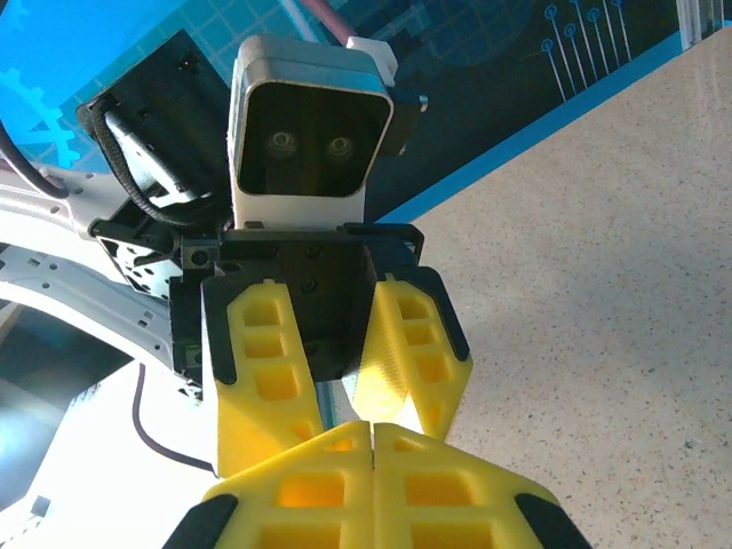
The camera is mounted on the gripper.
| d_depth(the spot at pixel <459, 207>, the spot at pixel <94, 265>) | 37 centimetres |
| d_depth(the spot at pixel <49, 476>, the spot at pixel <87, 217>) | 51 centimetres |
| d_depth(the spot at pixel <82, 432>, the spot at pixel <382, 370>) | 67 centimetres |
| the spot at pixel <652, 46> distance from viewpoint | 69 centimetres |
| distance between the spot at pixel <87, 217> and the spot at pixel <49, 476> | 74 centimetres |
